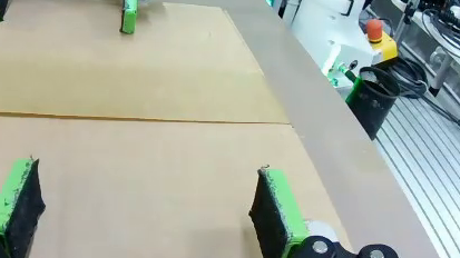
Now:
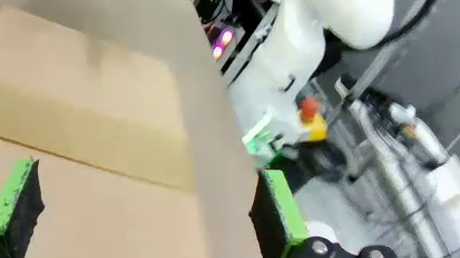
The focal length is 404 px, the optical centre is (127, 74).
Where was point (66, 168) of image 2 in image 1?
[141, 130]
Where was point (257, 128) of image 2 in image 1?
[330, 60]
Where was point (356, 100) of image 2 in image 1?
[417, 10]
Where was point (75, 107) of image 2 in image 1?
[135, 67]
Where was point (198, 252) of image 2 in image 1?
[311, 186]
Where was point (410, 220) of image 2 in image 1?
out of view
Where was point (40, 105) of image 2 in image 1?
[97, 73]
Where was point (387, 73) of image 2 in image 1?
out of view
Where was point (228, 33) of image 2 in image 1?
out of view
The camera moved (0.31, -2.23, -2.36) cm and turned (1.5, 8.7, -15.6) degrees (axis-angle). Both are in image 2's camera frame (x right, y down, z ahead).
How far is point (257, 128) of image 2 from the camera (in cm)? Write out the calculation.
Match in image 1: (330, 60)
Lens distortion: too large to triangulate
Estimated depth ≈ 69.6 cm
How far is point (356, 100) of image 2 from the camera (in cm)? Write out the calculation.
Match in image 1: (417, 10)
Lens distortion: too large to triangulate
Estimated depth ≈ 95.3 cm
